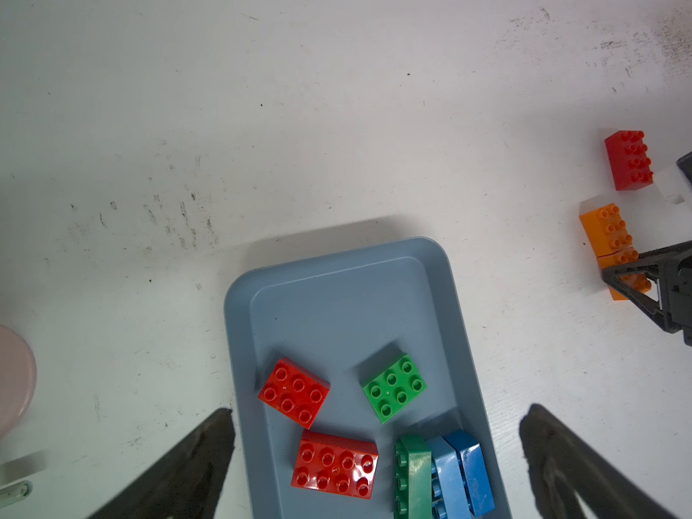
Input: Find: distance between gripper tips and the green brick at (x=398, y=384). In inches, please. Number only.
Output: 6.4
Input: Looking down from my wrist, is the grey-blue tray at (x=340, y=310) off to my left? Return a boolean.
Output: True
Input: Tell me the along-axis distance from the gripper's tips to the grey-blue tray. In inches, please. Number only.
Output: 6.2
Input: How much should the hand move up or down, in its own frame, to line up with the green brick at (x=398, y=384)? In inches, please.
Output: down: 4.6
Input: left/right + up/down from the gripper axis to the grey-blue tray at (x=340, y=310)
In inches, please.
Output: left: 1.5, then down: 3.0
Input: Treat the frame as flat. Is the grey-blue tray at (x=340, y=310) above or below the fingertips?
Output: Above
